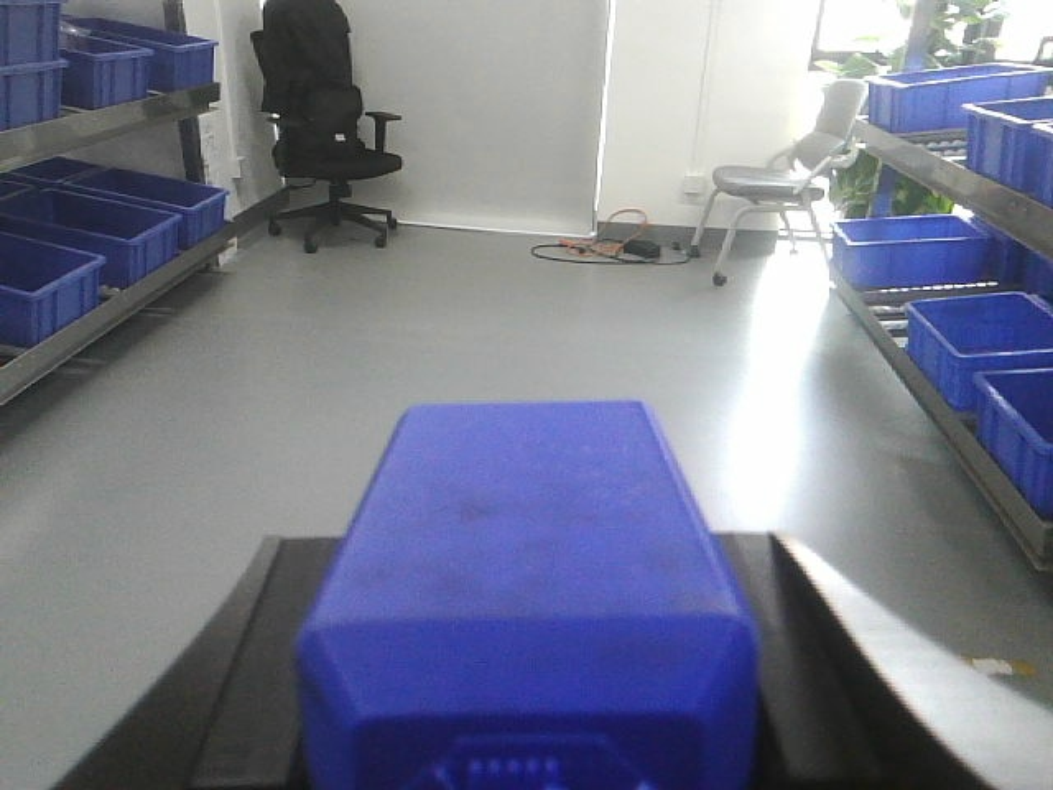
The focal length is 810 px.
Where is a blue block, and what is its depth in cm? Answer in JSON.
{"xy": [527, 478], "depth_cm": 10.0}
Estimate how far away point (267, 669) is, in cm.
8.3
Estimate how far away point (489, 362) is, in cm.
259.0
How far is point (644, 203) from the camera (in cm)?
377.6
